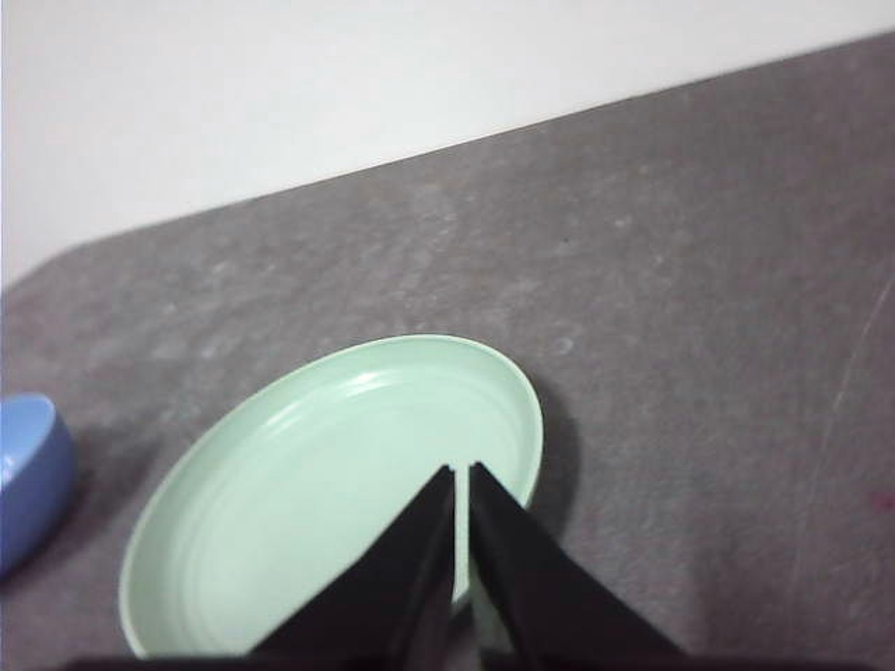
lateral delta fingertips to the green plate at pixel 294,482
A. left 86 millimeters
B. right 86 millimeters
A.
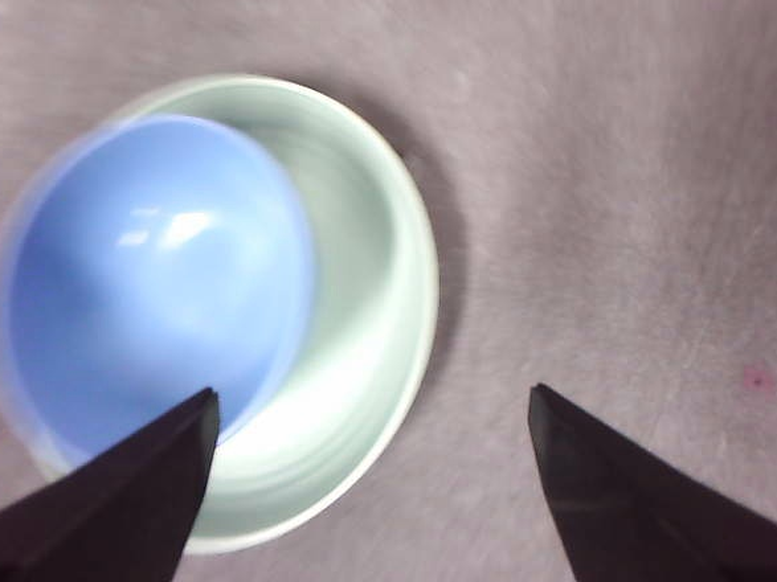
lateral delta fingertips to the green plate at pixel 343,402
Left 13 millimeters.
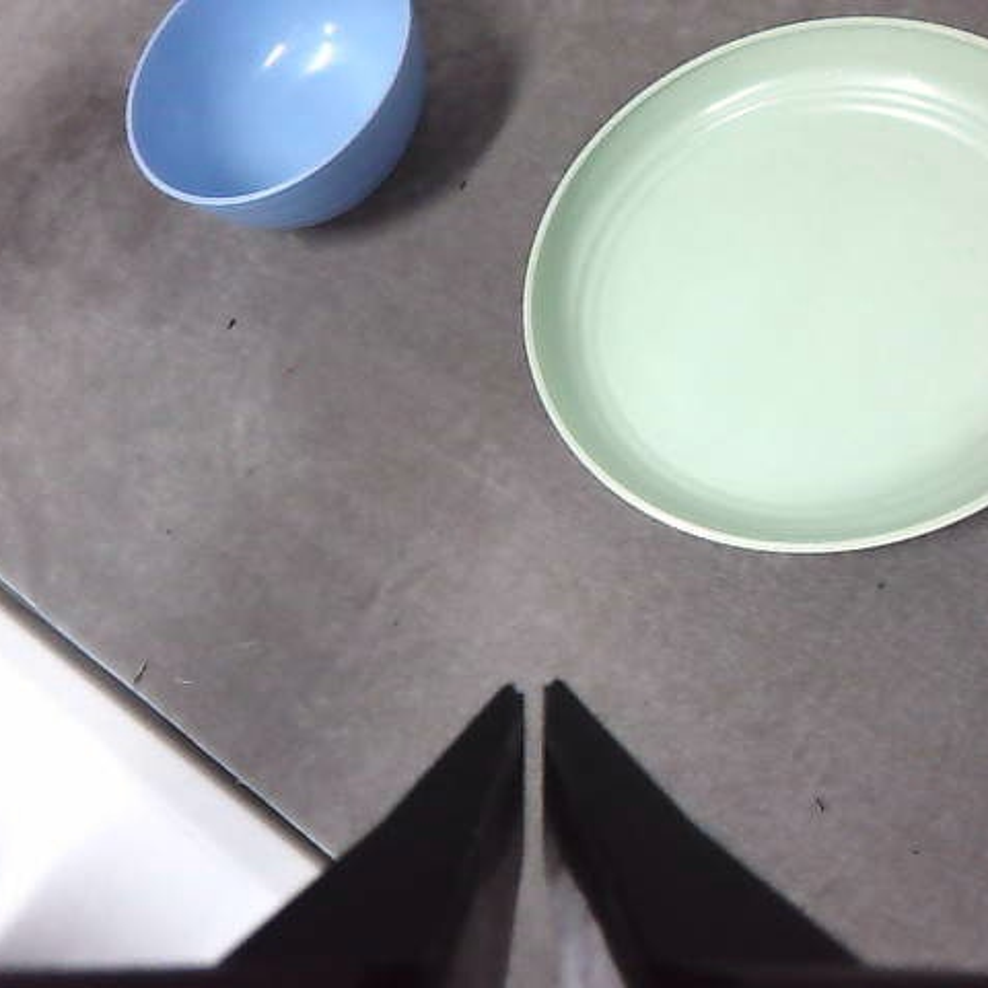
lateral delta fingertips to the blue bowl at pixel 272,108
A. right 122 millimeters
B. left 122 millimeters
B.
